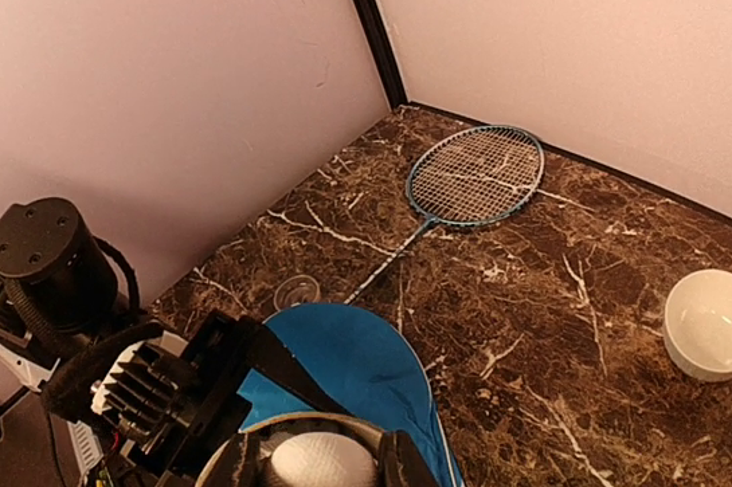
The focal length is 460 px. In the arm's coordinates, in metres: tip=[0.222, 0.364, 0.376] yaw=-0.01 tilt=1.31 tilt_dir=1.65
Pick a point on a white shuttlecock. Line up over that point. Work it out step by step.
White shuttlecock: pixel (318, 482)
Spot straight below the gripper: (319, 453)
Error right in the picture: about 0.003 m
Error up in the picture: about -0.010 m
Picture right, in the arm's axes = (cos(yaw), sin(yaw)) = (cos(-0.01), sin(-0.01)) = (1.000, -0.010)
Picture up, in the arm's axes = (-sin(yaw), cos(yaw)) = (0.010, 1.000)
Move = error right * picture right + error up * picture up = 0.003 * (1.000, -0.010) + (-0.010) * (0.010, 1.000) = (0.003, -0.010) m
Target = tip + move = (0.222, 0.364) + (0.003, -0.010) = (0.225, 0.354) m
Length of the move = sqrt(0.003^2 + (-0.010)^2) = 0.010 m
Lined up already (within 0.02 m)? 0.010 < 0.02, so yes
